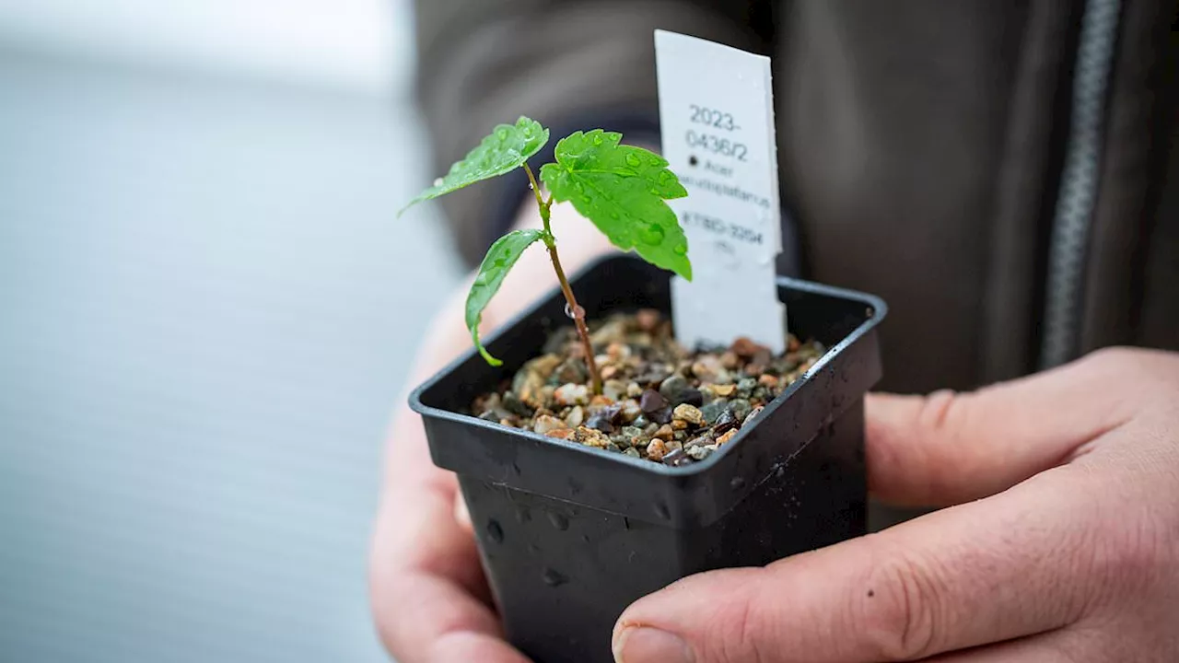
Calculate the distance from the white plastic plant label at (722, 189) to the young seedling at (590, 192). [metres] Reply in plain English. About 0.041 m.
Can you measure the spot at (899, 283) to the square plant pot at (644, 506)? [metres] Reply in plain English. Approximately 0.238 m.
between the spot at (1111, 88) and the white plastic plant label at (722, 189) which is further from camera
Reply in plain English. The spot at (1111, 88) is more distant.
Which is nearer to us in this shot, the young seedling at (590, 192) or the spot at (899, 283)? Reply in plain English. Looks like the young seedling at (590, 192).
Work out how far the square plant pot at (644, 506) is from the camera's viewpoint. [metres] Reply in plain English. Roughly 0.339 m.
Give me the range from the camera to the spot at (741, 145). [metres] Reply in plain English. Estimated at 0.369 m.
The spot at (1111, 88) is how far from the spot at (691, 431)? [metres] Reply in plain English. My estimate is 0.194 m.
